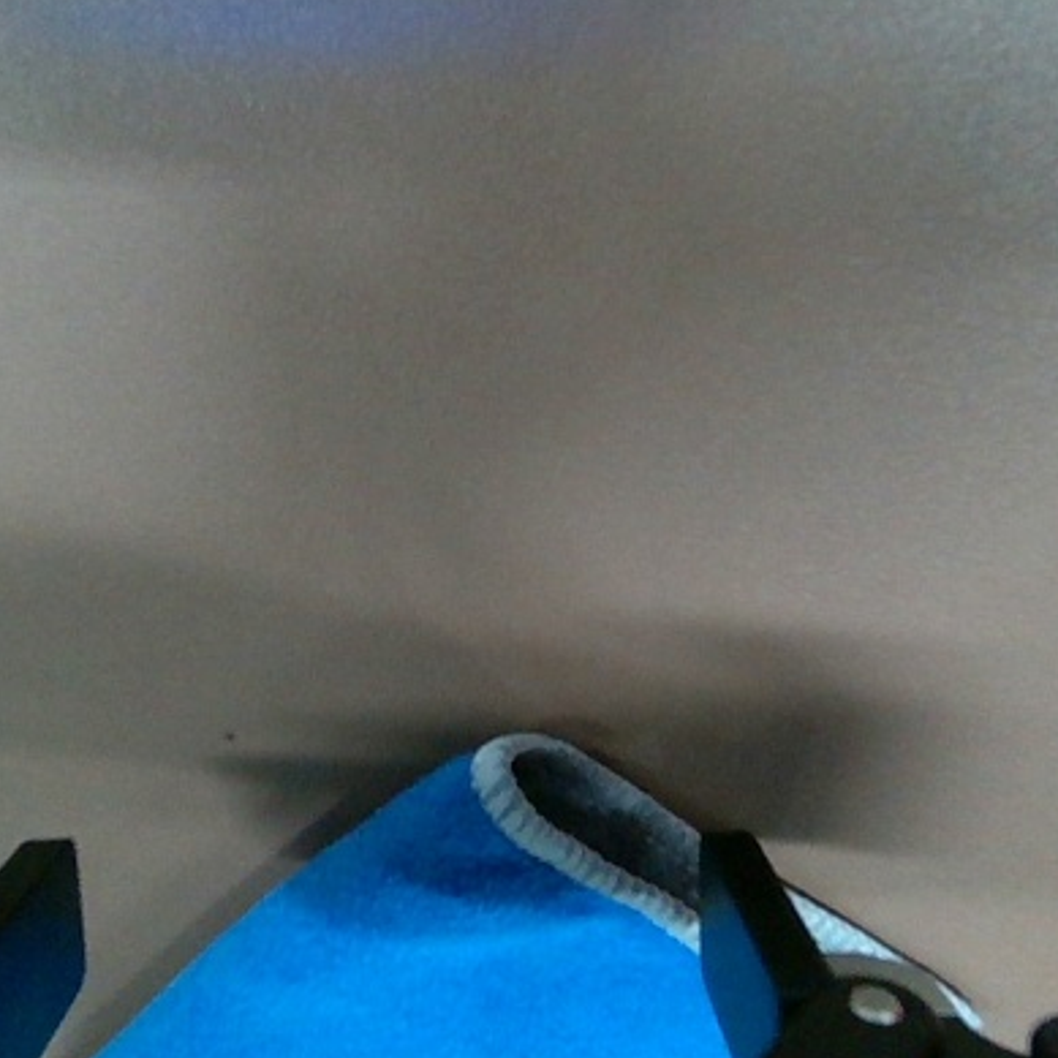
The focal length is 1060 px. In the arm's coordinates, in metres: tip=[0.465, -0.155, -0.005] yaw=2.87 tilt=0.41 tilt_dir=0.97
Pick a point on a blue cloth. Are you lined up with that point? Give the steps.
Blue cloth: at (431, 966)
Where the gripper would land: (393, 849)
Gap right in the image ≈ 0.006 m
Gap up in the image ≈ -0.016 m
Image right, in the arm's axes = (cos(yaw), sin(yaw)) = (cos(2.87), sin(2.87)) = (-0.963, 0.268)
Image up, in the arm's axes = (-sin(yaw), cos(yaw)) = (-0.268, -0.963)
Move = gap right × image right + gap up × image up = 0.006 × (-0.963, 0.268) + (-0.016) × (-0.268, -0.963) = (-0.001, 0.017) m
Goal = tip + move = (0.465, -0.155) + (-0.001, 0.017) = (0.464, -0.138) m
Length of the move = √((-0.001)² + 0.017²) = 0.017 m
Lined up (within 0.02 m)? 0.017 < 0.02, so yes
